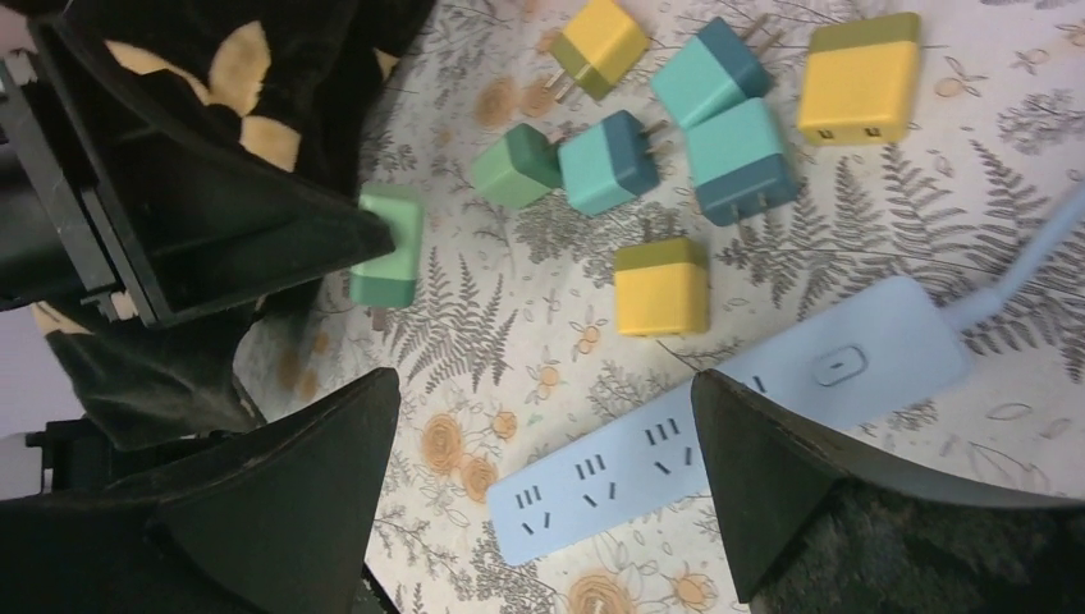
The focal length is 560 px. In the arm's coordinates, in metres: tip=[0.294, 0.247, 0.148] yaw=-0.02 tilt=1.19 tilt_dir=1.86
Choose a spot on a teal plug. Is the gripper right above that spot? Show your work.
Teal plug: pixel (713, 76)
Going straight down, the gripper lands at: (730, 403)
Error right in the image ≈ 0.014 m (as if seen from straight overhead; perspective puts the point's pixel left of the landing spot)
Error up in the image ≈ 0.151 m
Image right, in the arm's axes = (cos(yaw), sin(yaw)) = (cos(-0.02), sin(-0.02)) = (1.000, -0.020)
Image up, in the arm's axes = (-sin(yaw), cos(yaw)) = (0.020, 1.000)
Move = error right × image right + error up × image up = 0.014 × (1.000, -0.020) + 0.151 × (0.020, 1.000) = (0.017, 0.151) m
Goal = tip + move = (0.294, 0.247) + (0.017, 0.151) = (0.311, 0.398) m
Distance to move = √(0.017² + 0.151²) = 0.152 m
Lined up (within 0.02 m)? 0.152 ≥ 0.02, so no
